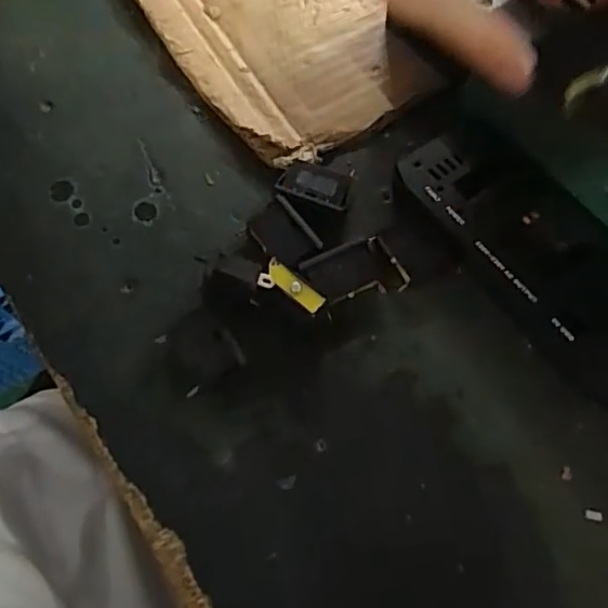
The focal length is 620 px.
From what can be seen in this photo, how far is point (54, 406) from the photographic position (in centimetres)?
45.5

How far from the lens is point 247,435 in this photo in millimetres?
272

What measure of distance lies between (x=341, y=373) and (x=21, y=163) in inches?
7.61

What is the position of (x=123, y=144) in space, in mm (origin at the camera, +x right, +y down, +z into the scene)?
(-95, -86, 323)

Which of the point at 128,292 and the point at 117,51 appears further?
the point at 117,51

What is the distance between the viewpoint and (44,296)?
28.6cm

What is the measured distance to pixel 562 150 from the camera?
0.900ft

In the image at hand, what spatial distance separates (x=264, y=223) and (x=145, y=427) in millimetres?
107

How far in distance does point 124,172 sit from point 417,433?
192mm

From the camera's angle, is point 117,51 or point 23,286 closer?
point 23,286

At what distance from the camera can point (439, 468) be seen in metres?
0.268

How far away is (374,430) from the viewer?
274 millimetres

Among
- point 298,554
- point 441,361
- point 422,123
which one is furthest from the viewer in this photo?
point 422,123

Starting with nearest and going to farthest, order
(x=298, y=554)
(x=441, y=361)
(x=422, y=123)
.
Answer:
(x=298, y=554), (x=441, y=361), (x=422, y=123)

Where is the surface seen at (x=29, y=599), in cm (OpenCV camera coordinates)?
(-13.0, 13.8, 30.8)

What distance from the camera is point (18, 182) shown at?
1.013ft

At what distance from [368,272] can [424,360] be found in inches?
1.89

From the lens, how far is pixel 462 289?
29.0 centimetres

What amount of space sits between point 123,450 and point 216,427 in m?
0.040

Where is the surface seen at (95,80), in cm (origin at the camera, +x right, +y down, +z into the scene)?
(-11.5, -12.5, 33.5)

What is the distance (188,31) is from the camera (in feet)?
1.114

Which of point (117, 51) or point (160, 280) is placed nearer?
point (160, 280)

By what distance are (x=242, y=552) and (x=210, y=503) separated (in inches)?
0.90
